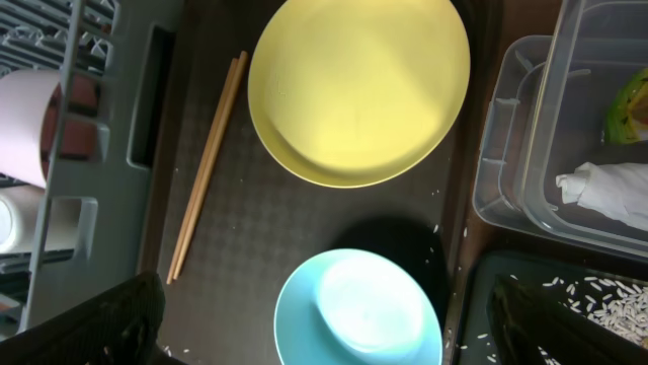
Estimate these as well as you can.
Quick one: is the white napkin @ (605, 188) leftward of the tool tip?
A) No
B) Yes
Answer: A
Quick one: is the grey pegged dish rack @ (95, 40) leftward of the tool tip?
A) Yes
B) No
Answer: A
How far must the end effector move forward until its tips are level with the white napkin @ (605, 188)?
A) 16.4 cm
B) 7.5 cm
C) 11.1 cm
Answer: C
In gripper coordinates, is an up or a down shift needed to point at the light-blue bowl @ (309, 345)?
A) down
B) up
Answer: A
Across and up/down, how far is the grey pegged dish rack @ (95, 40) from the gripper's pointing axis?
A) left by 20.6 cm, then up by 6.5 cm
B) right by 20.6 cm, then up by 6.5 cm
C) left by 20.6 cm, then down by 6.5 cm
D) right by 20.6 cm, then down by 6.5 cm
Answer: A
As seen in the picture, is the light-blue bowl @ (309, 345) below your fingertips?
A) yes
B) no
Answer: A
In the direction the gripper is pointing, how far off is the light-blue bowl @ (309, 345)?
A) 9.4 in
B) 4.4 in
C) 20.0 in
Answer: B
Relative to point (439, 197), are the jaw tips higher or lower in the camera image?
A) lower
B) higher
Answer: A
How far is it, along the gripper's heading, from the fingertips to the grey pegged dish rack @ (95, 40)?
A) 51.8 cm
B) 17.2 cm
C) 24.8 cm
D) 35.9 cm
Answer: C
